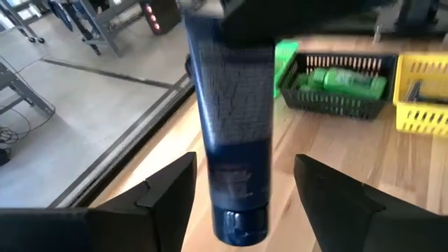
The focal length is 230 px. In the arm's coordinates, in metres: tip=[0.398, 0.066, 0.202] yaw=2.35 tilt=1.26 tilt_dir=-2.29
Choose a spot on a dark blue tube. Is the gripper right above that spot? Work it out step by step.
Dark blue tube: at (234, 126)
Going straight down, the gripper lands at: (246, 167)
Gap right in the image ~ -0.001 m
Gap up in the image ~ 0.000 m
Image right, in the arm's axes = (cos(yaw), sin(yaw)) = (cos(2.35), sin(2.35)) = (-0.703, 0.711)
Image up, in the arm's axes = (-sin(yaw), cos(yaw)) = (-0.711, -0.703)
Move = gap right * image right + gap up * image up = -0.001 * (-0.703, 0.711) + 0.000 * (-0.711, -0.703) = (0.001, -0.001) m
Target = tip + move = (0.398, 0.066) + (0.001, -0.001) = (0.399, 0.065) m
Length of the move = sqrt(0.001**2 + (-0.001)**2) = 0.001 m
Lined up (within 0.02 m)? 0.001 < 0.02, so yes
